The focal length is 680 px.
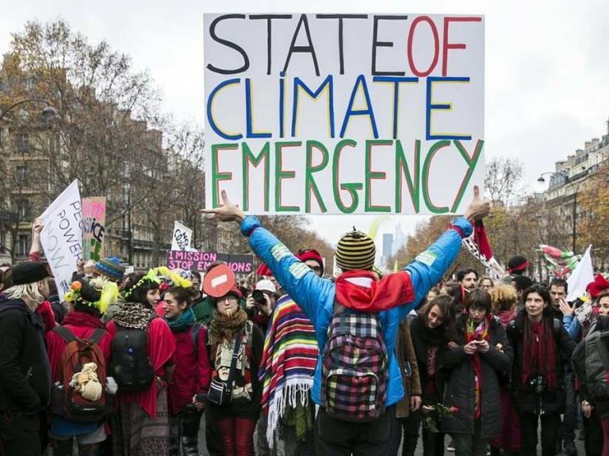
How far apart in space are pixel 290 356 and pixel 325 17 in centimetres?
241

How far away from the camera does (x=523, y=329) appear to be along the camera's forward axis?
6075mm

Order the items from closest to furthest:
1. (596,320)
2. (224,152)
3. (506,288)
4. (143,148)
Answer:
1. (224,152)
2. (596,320)
3. (506,288)
4. (143,148)

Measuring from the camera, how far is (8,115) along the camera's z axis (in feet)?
108

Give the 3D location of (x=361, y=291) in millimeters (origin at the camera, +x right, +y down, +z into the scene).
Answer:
(272, 302, 3188)

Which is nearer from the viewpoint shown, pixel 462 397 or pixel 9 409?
pixel 9 409

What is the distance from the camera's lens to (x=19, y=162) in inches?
1419

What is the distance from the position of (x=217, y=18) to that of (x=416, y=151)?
1.62m

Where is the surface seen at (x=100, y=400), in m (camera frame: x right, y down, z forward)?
(-1.48, 1.26, 4.98)

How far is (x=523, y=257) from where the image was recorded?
31.0 feet

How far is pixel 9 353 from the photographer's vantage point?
454 cm

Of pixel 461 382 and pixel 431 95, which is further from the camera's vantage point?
pixel 461 382

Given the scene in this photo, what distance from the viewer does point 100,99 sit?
31.6 meters

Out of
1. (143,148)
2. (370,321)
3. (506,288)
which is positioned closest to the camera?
(370,321)

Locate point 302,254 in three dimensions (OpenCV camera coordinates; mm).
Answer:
(-15, 224, 5707)

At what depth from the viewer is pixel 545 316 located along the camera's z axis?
6.08 metres

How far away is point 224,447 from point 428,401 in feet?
5.82

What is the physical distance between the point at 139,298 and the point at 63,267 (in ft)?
5.84

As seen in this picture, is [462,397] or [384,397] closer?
[384,397]

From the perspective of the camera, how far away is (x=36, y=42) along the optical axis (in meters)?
31.6

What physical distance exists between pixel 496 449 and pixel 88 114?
1079 inches

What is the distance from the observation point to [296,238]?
229 ft

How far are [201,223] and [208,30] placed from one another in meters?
41.7
